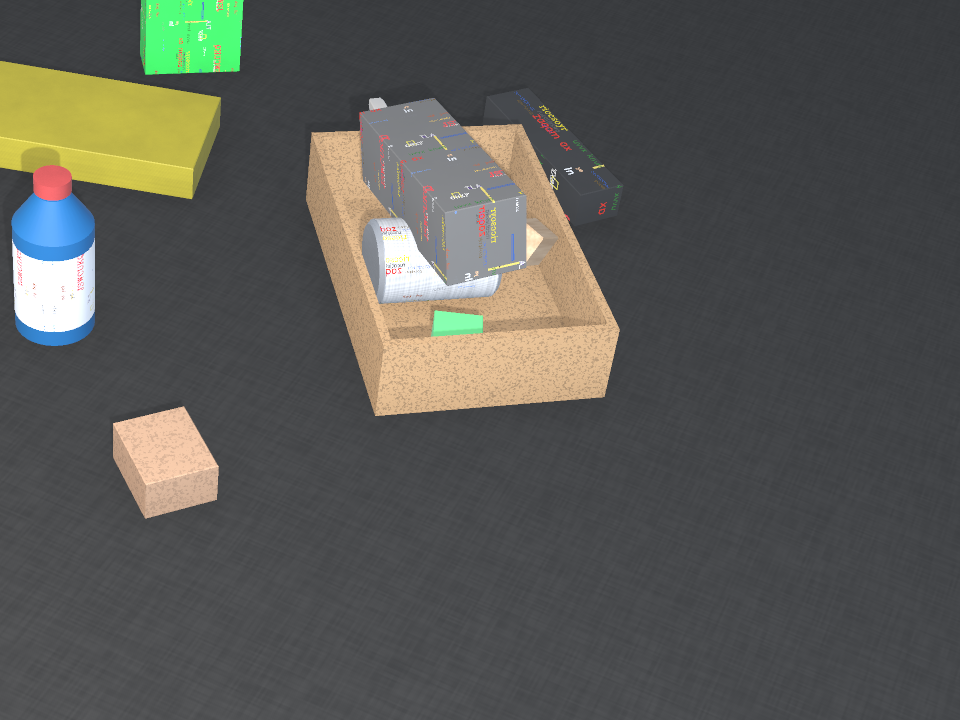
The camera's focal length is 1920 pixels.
Query: Say how far the box near (444,191) is from the bottle near (53,262).
Result: about 0.32m
Query: Please tell me the depth of the box near (444,191) as seen from the camera.
Result: about 1.58m
Query: Estimate depth: the bottle near (53,262).
Result: about 1.53m
Query: Is the point at (452,221) nearer to the camera than the point at (14,68), or the other way round?
Result: the point at (452,221)
Query: what is distance of the point at (250,532) to the camera
Result: about 1.46m
Query: Guess how far the point at (460,149) is from the lens.
Result: about 1.64m
Query: How far into the scene is the point at (570,279), counting from the camera?
Result: about 1.67m
Query: From the camera, how far is the point at (538,306)?
Result: about 1.71m
